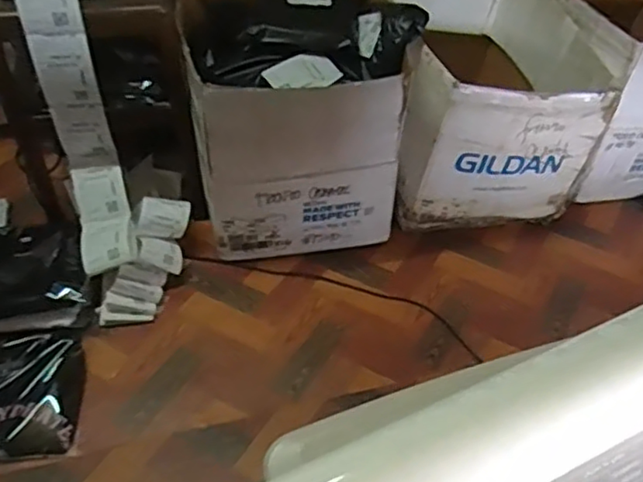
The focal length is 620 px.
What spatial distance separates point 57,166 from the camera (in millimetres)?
1625

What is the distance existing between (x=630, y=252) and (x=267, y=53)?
97.0 centimetres

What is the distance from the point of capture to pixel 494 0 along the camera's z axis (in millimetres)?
1713

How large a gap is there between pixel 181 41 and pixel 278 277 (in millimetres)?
529

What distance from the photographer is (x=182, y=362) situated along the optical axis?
1.295 meters

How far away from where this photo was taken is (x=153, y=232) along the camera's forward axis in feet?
4.632

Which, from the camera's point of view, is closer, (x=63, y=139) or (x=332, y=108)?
(x=332, y=108)

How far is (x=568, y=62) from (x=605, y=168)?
27.6cm

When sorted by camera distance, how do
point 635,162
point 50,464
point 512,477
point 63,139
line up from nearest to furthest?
point 512,477 < point 50,464 < point 63,139 < point 635,162

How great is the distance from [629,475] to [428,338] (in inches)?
34.21

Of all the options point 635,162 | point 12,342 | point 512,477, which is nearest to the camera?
point 512,477

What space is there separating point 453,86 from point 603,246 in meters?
0.597

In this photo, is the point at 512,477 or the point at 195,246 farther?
the point at 195,246

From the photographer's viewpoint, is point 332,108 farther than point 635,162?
No

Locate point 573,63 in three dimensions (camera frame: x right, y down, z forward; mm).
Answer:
(600, -423, 1475)

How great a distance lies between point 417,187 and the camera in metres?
1.426

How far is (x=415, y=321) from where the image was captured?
4.412 feet

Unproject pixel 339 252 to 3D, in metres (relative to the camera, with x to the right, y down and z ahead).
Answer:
(0.044, 0.028, 1.497)

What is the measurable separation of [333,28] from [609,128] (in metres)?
0.681

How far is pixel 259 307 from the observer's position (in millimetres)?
1392

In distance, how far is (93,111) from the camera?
134.2 centimetres

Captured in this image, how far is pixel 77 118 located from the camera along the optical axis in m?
1.351

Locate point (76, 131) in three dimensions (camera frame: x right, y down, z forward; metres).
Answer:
(-0.510, -0.227, 1.373)
